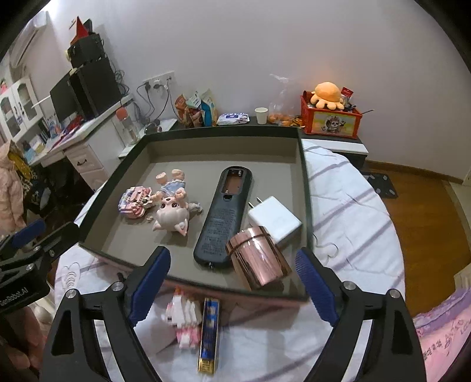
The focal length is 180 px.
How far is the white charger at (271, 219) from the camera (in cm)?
19.8
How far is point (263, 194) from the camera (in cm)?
24.4
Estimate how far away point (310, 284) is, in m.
0.09
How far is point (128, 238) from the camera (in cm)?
22.7
